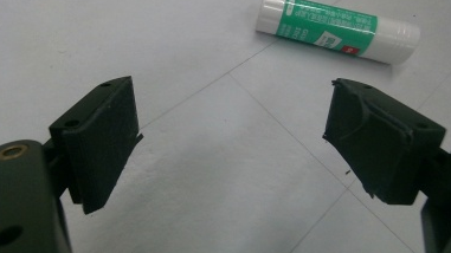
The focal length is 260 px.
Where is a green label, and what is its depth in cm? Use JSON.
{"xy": [329, 26], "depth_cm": 15.6}
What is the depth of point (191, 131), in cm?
13.9
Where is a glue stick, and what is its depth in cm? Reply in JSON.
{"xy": [378, 38], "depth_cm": 15.2}
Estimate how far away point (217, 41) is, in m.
0.17
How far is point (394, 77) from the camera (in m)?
0.17
